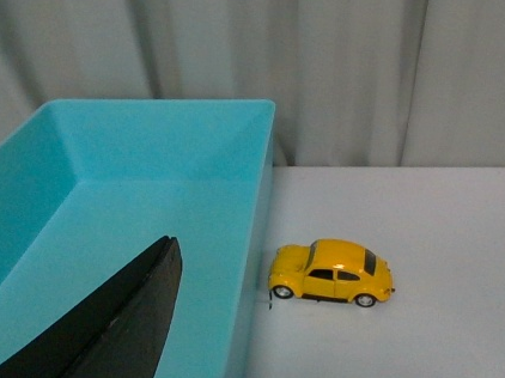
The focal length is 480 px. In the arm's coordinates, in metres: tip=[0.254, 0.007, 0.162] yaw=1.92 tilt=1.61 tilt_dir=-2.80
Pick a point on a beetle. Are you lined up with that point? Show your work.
Beetle: pixel (333, 273)
Going straight down, the gripper lands: below the picture
Offset right in the picture: about 0.006 m
Offset up in the picture: about 0.214 m
Picture right, in the arm's axes = (cos(yaw), sin(yaw)) = (cos(1.92), sin(1.92)) = (-0.342, 0.940)
Picture up, in the arm's axes = (-sin(yaw), cos(yaw)) = (-0.940, -0.342)
Move = offset right * picture right + offset up * picture up = 0.006 * (-0.342, 0.940) + 0.214 * (-0.940, -0.342) = (-0.203, -0.068) m
Target = tip + move = (0.254, 0.007) + (-0.203, -0.068) = (0.051, -0.061) m
Distance to move = sqrt((-0.203)^2 + (-0.068)^2) = 0.214 m
Lined up (within 0.02 m)? 0.214 >= 0.02, so no
